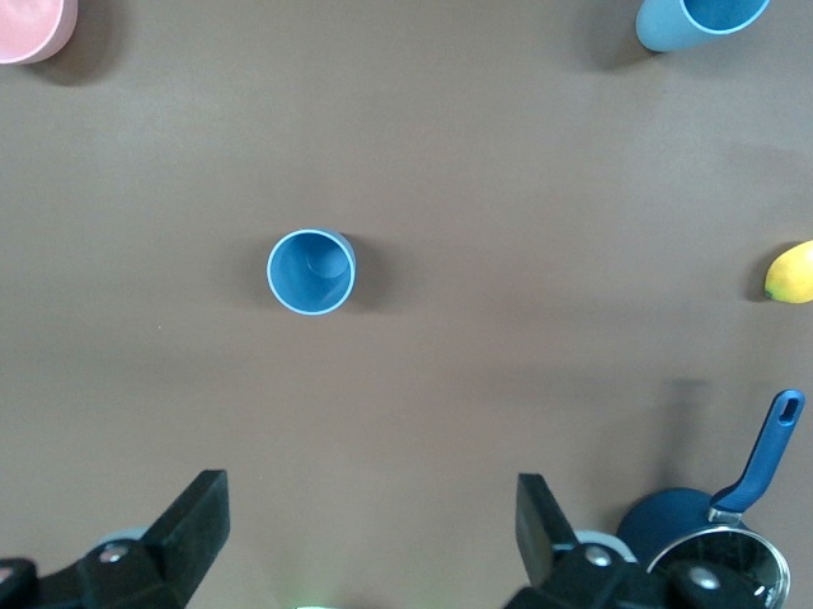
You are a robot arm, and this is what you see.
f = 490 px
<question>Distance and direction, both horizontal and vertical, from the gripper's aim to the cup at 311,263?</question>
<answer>It needs 0.094 m left and 0.063 m up.</answer>
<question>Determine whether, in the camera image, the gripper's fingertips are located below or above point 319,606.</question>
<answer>The gripper's fingertips appear above point 319,606 in the camera image.</answer>
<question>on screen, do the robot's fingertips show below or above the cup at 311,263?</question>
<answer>The robot's fingertips appear below the cup at 311,263 in the frame.</answer>
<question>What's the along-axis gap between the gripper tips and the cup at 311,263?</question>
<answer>Roughly 0.390 m ahead of the tips.</answer>
